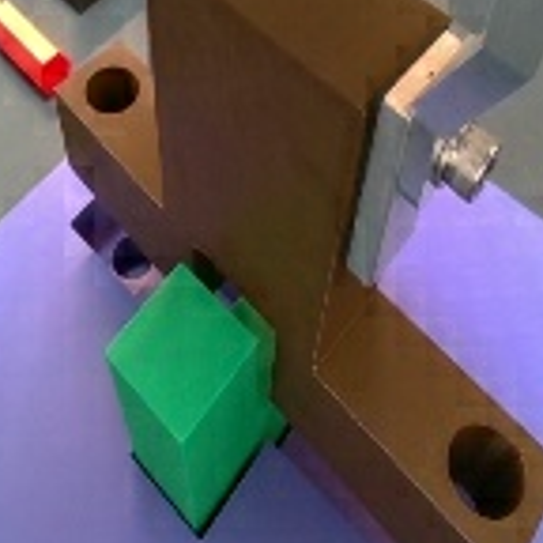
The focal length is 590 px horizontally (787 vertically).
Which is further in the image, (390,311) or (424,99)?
(390,311)

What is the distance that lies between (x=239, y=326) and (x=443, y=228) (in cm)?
12.1

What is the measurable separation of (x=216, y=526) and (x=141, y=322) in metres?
0.06

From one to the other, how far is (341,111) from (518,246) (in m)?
0.16

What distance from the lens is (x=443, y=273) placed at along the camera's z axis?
0.789ft

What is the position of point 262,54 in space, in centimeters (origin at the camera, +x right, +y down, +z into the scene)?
(-0.2, -3.4, 12.4)

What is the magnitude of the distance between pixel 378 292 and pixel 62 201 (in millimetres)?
140

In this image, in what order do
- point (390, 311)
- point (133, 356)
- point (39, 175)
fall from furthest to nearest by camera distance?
1. point (39, 175)
2. point (390, 311)
3. point (133, 356)

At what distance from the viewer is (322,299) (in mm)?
150

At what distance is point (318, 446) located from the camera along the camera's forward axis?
19.0 cm

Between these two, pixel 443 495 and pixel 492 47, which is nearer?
pixel 492 47

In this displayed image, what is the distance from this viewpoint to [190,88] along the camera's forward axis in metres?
0.15

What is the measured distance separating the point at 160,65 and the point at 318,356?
7.4cm

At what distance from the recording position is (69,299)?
8.95 inches

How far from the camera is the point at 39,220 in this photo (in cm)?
24.3

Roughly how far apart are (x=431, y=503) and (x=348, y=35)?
9.2 cm

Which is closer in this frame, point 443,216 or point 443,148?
point 443,148

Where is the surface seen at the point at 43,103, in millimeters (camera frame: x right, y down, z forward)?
(-138, -76, 347)

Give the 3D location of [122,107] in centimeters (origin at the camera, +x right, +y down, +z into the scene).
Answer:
(-6.0, -4.9, 23.3)

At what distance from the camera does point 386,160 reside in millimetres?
119

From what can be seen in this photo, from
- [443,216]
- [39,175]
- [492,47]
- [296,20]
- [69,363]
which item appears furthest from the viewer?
[39,175]

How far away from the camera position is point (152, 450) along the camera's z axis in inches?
6.86

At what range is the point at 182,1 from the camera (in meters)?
0.14
